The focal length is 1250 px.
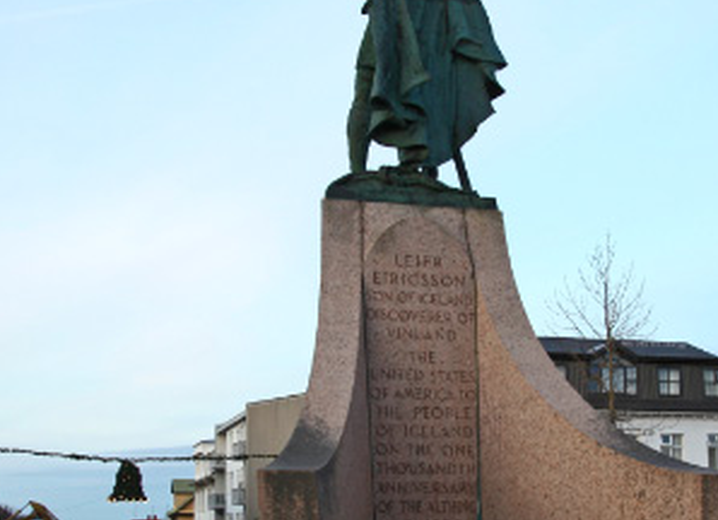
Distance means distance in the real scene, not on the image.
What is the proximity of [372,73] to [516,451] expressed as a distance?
337cm

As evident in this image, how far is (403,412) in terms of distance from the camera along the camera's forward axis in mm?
8746

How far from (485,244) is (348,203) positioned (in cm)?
107

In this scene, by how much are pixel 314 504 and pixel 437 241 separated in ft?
11.5

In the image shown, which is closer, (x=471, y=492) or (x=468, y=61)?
(x=471, y=492)

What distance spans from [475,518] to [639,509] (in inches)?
65.3

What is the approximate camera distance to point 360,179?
9.48 metres

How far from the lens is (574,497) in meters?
7.68

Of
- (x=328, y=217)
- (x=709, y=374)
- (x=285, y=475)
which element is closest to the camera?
(x=285, y=475)

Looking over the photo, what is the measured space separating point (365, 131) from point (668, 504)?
4.19 m

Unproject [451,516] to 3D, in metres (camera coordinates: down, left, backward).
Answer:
(1.77, -0.64, -8.55)

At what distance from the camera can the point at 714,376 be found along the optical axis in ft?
158

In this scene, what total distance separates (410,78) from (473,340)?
217 centimetres

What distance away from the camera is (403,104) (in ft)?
32.1

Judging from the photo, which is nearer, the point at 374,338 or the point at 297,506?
the point at 297,506

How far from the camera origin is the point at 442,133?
32.9 ft

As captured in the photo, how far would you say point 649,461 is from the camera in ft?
23.9

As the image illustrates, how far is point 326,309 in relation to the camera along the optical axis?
879 cm

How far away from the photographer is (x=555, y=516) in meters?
7.83

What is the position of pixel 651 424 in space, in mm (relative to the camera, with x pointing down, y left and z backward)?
(6183, -10982, -46290)

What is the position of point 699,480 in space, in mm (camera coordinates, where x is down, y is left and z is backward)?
(1197, -1854, -6686)

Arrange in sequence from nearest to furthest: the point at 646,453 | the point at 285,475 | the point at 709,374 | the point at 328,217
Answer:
the point at 285,475 < the point at 646,453 < the point at 328,217 < the point at 709,374

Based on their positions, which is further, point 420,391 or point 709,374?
point 709,374
